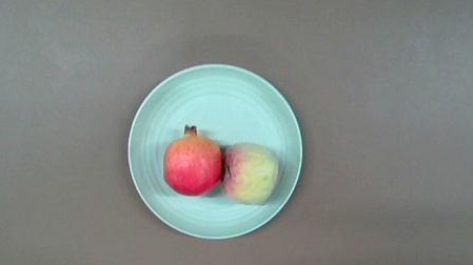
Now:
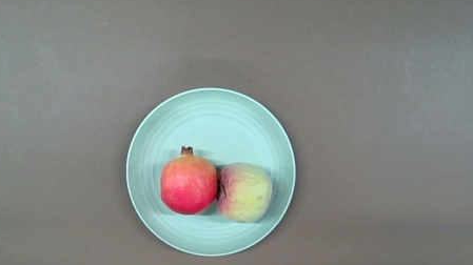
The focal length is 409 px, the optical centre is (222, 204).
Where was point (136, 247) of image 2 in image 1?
[138, 230]
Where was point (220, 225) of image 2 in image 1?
[225, 207]
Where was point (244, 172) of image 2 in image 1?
[250, 153]
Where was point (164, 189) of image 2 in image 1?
[167, 170]
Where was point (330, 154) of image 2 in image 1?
[338, 134]
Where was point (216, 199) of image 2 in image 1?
[220, 179]
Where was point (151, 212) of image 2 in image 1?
[154, 194]
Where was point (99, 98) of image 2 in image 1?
[100, 75]
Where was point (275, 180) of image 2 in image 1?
[281, 160]
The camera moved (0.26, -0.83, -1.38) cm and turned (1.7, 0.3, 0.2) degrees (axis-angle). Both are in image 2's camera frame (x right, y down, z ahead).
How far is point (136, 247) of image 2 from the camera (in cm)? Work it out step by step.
Match in image 1: (138, 230)
Lens distortion: small
With the camera's turn undone = (138, 230) rotated by (-1.7, -0.3, -0.2) degrees = (136, 243)
Shift in y = 243 − 247 = -4 px, too small to triangulate
Depth by eye ≈ 59.0 cm
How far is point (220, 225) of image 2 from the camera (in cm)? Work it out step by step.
Match in image 1: (225, 207)
Lens distortion: small
With the camera's turn undone = (225, 207) rotated by (-1.7, -0.3, -0.2) degrees = (223, 219)
Shift in y = 219 − 225 = -6 px, too small to triangulate
Depth by eye ≈ 57.3 cm
